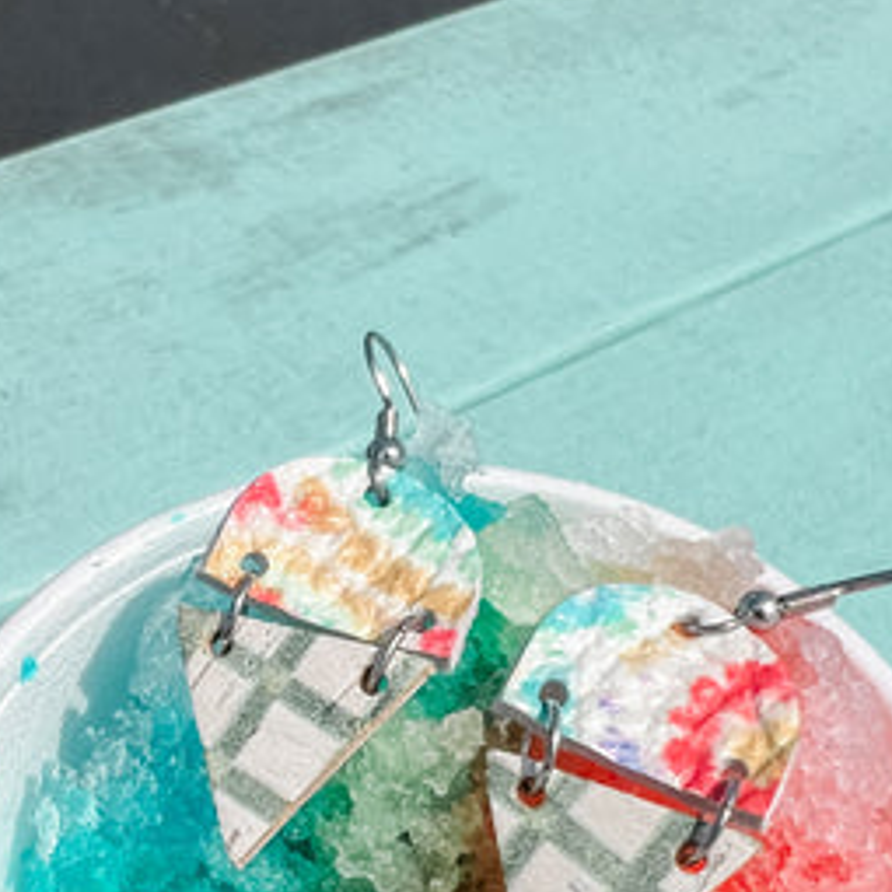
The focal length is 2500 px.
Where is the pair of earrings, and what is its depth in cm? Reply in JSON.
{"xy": [564, 732], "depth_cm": 23.9}
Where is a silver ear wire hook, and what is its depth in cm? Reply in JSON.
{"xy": [806, 599], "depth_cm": 24.3}
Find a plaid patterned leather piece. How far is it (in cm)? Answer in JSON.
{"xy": [592, 879], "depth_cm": 23.6}
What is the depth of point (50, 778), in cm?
25.8
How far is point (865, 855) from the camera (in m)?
0.25
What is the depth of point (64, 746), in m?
0.26
